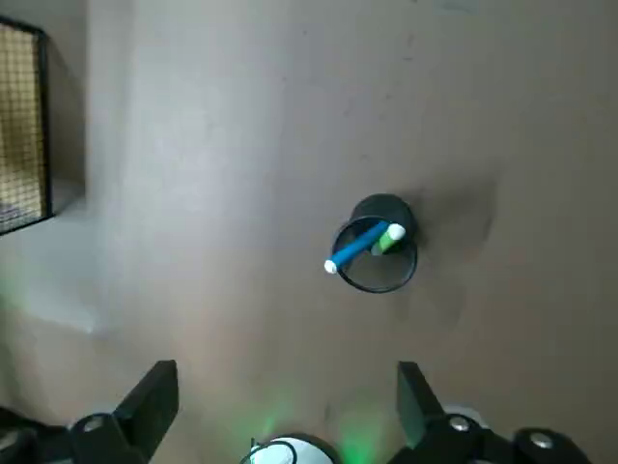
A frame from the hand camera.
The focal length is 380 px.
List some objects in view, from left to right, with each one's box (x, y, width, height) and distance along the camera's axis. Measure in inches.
black wire mesh basket: [0, 16, 52, 219]; 23.6 in
blue marker: [324, 221, 65, 53]; 14.9 in
green marker: [371, 223, 35, 33]; 14.1 in

